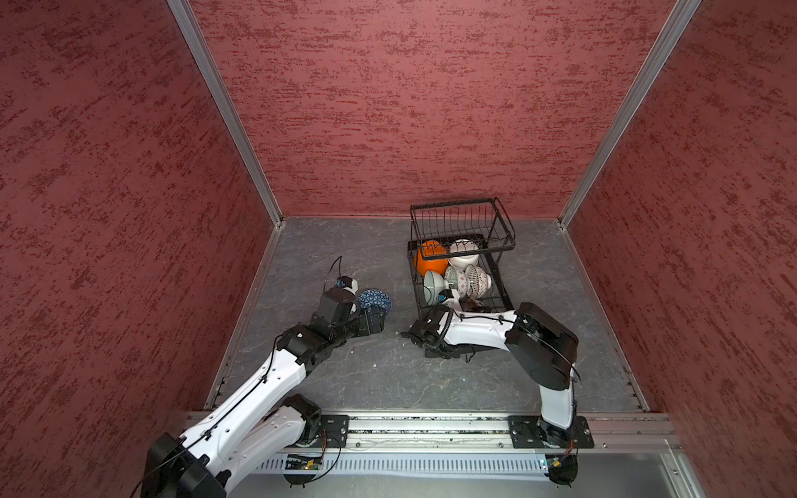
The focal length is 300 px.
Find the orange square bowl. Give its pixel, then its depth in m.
(440, 267), 1.003 m
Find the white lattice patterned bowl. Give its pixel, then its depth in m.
(478, 280), 0.922 m
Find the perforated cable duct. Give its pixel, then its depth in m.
(531, 463), 0.718 m
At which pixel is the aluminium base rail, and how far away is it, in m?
(367, 431), 0.764 m
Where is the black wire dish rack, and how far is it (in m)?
(440, 232), 0.927 m
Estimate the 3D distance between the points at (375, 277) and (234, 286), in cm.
45.6
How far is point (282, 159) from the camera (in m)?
1.061
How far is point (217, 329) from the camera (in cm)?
89.0
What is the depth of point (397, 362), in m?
0.867
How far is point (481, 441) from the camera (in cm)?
74.2
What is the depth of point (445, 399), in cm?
80.7
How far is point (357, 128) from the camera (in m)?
0.960
